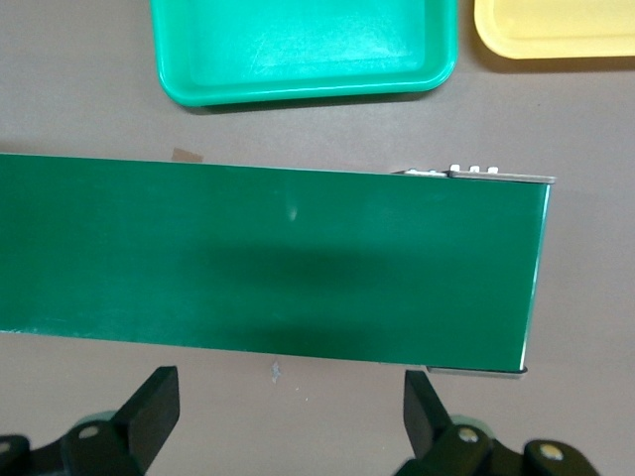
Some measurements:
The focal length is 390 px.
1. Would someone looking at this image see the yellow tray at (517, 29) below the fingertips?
No.
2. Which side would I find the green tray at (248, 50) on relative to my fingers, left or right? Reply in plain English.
Left!
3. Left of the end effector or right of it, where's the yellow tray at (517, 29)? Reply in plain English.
From what I can see, right.
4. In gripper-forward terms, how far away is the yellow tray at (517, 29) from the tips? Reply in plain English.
18.7 cm along the approach axis.
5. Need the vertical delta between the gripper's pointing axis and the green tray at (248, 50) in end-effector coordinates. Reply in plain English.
Moving 20.8 cm up aligns it.
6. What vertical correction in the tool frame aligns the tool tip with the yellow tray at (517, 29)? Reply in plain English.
Approximately 22.0 cm up.
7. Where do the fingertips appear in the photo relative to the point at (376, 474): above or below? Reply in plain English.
The fingertips appear above the point at (376, 474) in the photo.
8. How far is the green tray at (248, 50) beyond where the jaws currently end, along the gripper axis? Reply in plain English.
About 20.4 cm along the axis.
